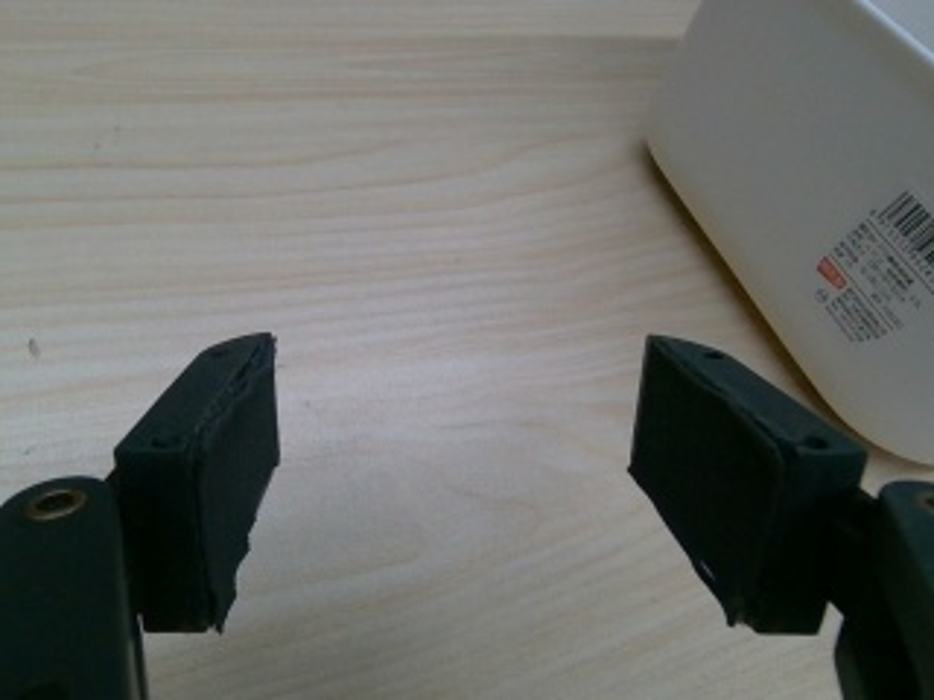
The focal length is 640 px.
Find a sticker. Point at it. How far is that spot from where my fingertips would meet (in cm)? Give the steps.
Where the fingertips would meet: pixel (459, 392), depth ≈ 11.4 cm
Sticker: pixel (897, 261), depth ≈ 15.6 cm
Forward = object depth − fingertip depth = 15.6 − 11.4 = 4.2 cm
Right of the fingertips ≈ 11.3 cm
Down from the fingertips ≈ -3.0 cm
Distance = √(forward² + right² + down²) = √(4.2² + 11.3² + (-3.0)²) = 12.4 cm
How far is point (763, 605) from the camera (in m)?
0.07
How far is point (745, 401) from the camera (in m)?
0.08
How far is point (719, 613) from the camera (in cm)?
15.2
